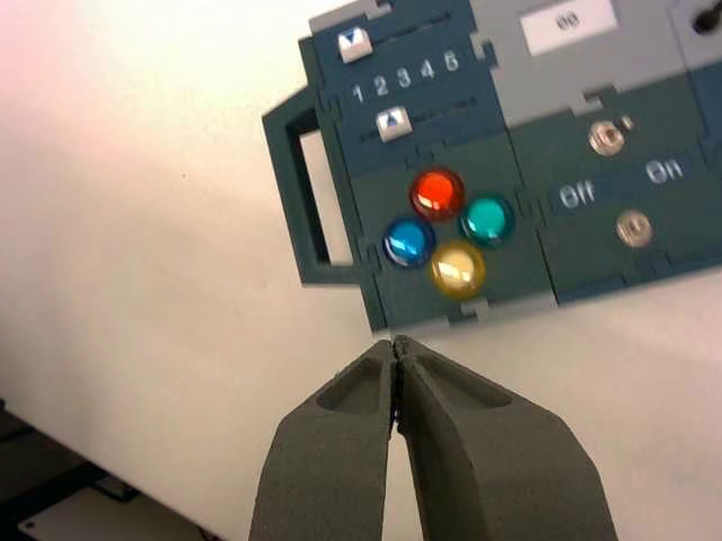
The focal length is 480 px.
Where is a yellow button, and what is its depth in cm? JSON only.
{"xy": [458, 269], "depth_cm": 27.7}
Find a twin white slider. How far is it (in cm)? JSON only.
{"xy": [353, 43], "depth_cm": 28.8}
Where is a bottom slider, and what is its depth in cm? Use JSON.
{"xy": [393, 123], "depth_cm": 28.1}
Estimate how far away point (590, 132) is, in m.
0.271
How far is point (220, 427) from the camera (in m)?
0.412
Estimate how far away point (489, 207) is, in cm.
27.4
